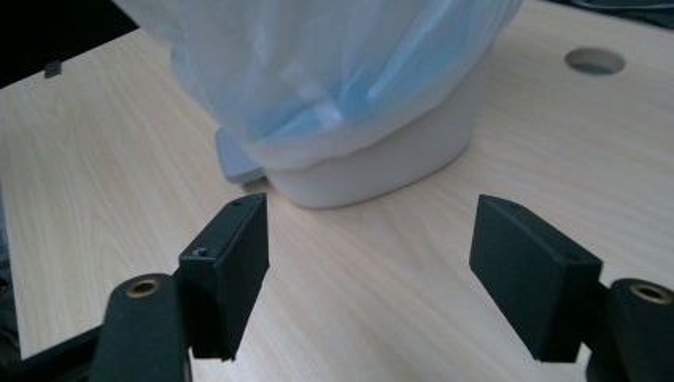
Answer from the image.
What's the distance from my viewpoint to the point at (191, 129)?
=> The point at (191, 129) lies at roughly 35.7 cm from the camera.
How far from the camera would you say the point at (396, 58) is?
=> The point at (396, 58) appears at a camera distance of 15.8 cm.
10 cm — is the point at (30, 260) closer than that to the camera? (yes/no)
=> No.
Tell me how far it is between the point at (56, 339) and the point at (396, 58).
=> distance from the point at (56, 339) to the point at (396, 58) is roughly 28.0 cm
